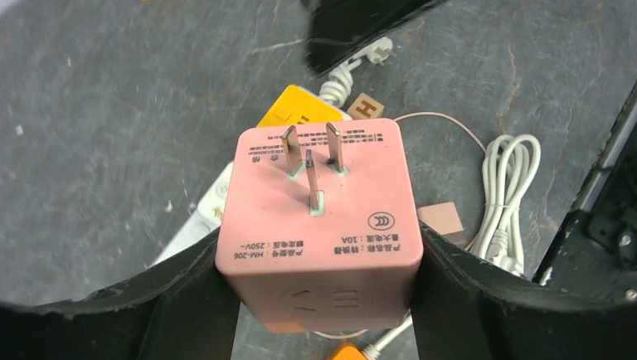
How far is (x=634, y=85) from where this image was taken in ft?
1.41

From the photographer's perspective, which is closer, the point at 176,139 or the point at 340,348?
the point at 340,348

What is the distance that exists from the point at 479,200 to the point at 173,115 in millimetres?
359

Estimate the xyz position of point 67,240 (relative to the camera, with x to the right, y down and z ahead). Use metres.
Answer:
(-0.260, 0.062, 0.377)

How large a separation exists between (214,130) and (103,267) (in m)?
0.18

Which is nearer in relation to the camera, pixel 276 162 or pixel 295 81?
pixel 276 162

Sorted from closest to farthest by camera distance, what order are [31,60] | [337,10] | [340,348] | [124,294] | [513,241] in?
1. [124,294]
2. [337,10]
3. [340,348]
4. [513,241]
5. [31,60]

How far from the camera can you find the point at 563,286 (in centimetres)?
35.6

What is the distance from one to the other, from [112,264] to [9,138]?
7.78 inches

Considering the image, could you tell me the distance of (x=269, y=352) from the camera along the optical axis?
13.46 inches

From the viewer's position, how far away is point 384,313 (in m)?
0.12

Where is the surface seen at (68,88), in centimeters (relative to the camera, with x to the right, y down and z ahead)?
(-29.8, -10.9, 43.3)

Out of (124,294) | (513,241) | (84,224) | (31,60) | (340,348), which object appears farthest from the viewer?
(31,60)

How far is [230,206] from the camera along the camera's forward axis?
113 mm

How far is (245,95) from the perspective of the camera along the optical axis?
428mm

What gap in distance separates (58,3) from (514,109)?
0.59 meters

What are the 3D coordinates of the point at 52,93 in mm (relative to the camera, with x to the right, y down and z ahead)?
(-315, -103, 431)

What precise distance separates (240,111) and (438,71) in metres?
0.24

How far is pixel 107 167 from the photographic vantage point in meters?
0.40

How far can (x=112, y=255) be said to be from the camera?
0.37 metres

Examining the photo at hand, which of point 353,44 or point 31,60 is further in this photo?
point 31,60

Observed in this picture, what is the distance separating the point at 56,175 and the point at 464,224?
447mm

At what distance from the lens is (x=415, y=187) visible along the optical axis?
39.1 centimetres
